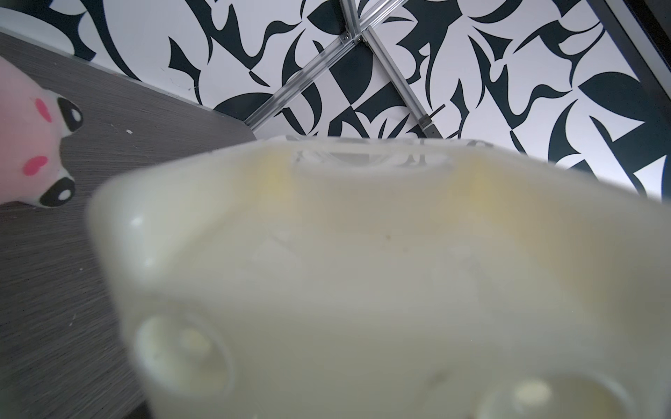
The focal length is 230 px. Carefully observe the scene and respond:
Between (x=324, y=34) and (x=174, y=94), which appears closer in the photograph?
(x=174, y=94)

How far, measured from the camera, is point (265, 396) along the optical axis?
6.1cm

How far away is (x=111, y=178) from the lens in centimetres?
28.6

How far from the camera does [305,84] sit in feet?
2.538

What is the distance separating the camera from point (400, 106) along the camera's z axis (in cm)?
79.0

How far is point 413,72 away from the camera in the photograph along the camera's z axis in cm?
74.9

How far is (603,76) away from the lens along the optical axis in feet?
2.177

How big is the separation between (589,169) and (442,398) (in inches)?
38.80

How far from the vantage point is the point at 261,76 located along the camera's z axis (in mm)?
664

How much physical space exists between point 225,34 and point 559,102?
3.006 feet

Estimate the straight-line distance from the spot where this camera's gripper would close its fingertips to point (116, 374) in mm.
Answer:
230

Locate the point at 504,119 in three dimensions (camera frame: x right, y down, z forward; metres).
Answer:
(0.512, -0.241, 0.728)

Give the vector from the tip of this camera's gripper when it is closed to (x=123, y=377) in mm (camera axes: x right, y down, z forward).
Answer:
(-185, 89, 104)

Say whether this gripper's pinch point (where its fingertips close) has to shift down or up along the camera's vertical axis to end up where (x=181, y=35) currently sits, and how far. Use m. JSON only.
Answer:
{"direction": "up", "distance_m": 0.343}

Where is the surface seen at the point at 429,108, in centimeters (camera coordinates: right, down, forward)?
(29.0, -28.6, 76.0)

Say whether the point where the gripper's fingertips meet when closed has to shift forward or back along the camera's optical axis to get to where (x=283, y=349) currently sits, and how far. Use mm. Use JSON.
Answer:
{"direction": "back", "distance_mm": 19}

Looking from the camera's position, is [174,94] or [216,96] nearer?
[174,94]

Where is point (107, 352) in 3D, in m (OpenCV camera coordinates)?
(-0.198, 0.120, 0.200)

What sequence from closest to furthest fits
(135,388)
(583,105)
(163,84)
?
(135,388) < (163,84) < (583,105)

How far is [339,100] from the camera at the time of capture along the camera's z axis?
31.79 inches

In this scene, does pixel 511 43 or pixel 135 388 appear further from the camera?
pixel 511 43

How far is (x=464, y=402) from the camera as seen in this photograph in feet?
0.370

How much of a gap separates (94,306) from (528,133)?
39.12 inches

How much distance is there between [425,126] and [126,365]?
825 millimetres

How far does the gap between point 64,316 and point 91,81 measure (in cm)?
32.1

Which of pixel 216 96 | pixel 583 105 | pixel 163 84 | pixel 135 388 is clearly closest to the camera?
pixel 135 388

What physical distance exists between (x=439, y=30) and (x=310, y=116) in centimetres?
47.1
